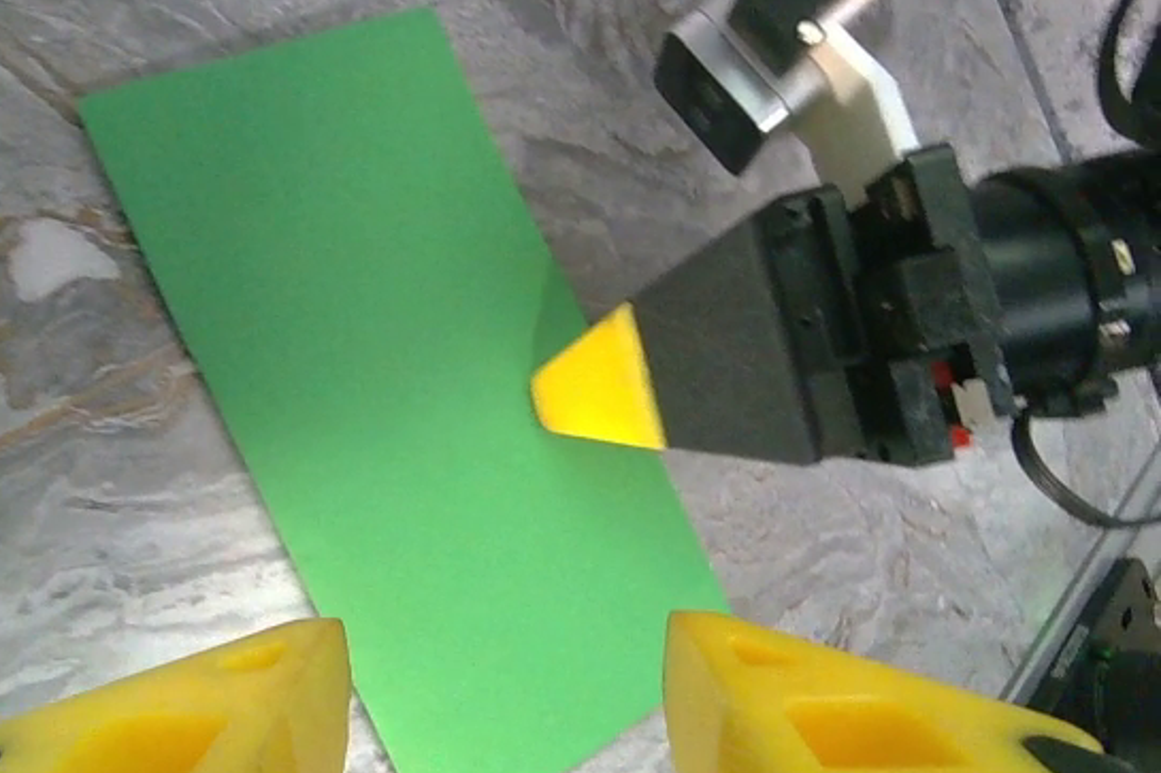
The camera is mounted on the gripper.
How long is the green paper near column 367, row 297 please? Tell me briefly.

around 21.4 centimeters

